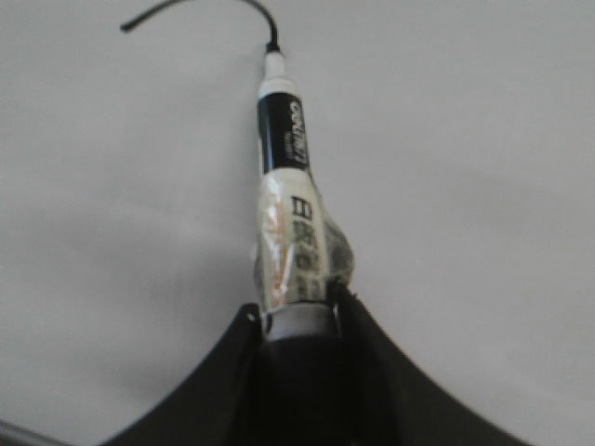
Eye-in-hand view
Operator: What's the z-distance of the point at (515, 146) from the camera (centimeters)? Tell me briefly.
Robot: Looks like 20.6 centimeters.
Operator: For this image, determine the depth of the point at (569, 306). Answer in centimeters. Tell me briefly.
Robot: About 19.7 centimeters.
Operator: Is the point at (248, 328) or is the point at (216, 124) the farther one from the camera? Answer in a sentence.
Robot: The point at (216, 124) sits farther back.
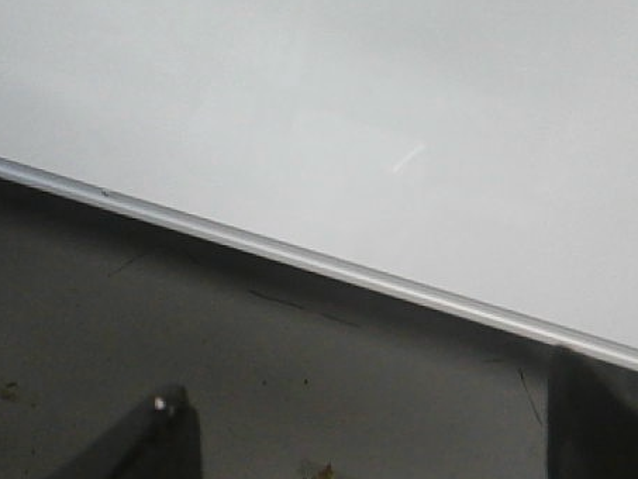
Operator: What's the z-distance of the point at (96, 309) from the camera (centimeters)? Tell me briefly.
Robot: Looks like 122.6 centimeters.
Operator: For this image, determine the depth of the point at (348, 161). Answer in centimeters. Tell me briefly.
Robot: About 45.0 centimeters.
